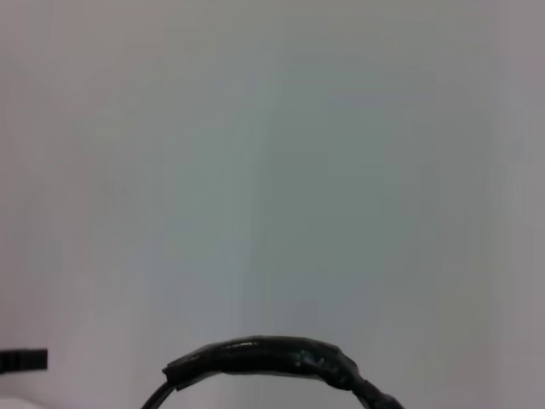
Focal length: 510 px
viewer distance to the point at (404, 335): 17.8 in
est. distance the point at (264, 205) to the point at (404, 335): 7.6 in
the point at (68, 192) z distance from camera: 26.0 in
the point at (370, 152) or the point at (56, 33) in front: the point at (370, 152)
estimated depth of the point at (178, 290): 23.5 in
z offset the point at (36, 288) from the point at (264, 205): 5.2 in
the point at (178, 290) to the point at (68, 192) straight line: 7.9 in
